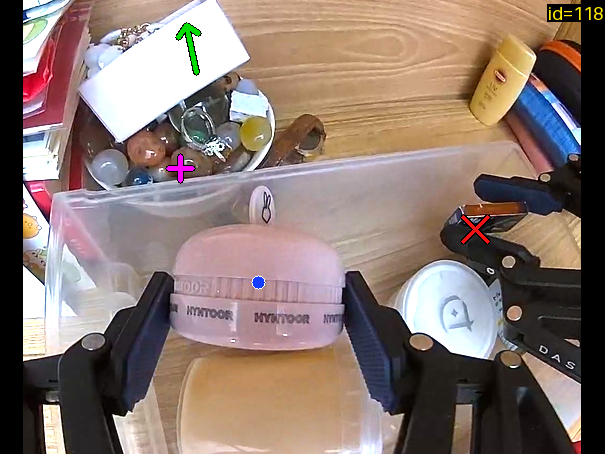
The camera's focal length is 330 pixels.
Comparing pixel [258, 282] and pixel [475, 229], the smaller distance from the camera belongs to pixel [258, 282].
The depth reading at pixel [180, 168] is 6 inches.
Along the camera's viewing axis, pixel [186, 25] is 4 inches out.
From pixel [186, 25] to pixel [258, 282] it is 4 inches.
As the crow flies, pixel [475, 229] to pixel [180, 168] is 6 inches.
